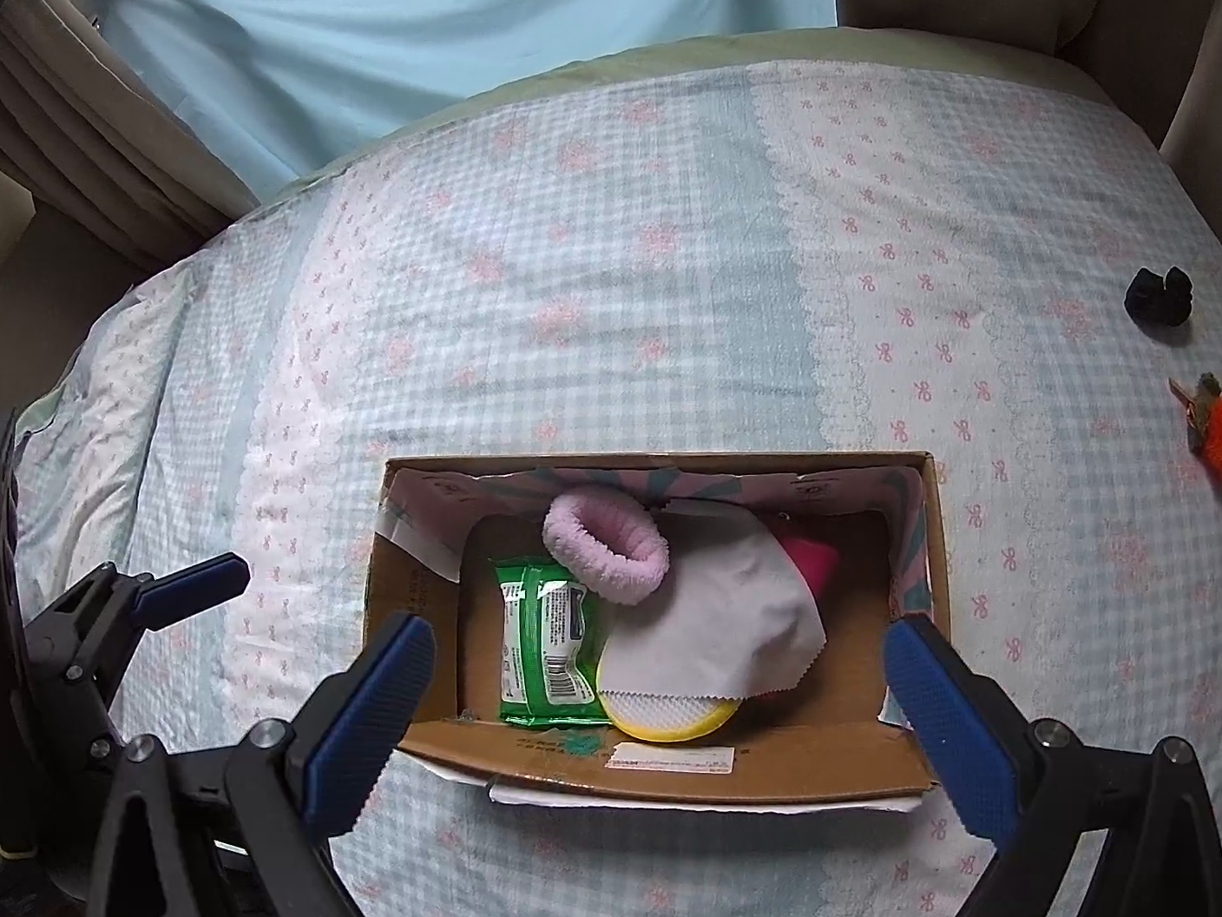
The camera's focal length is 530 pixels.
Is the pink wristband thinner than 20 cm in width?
Yes.
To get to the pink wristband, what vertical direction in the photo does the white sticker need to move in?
Up.
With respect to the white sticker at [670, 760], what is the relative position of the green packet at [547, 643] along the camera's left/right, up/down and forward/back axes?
7.2 cm left, 4.8 cm up, 5.3 cm forward.
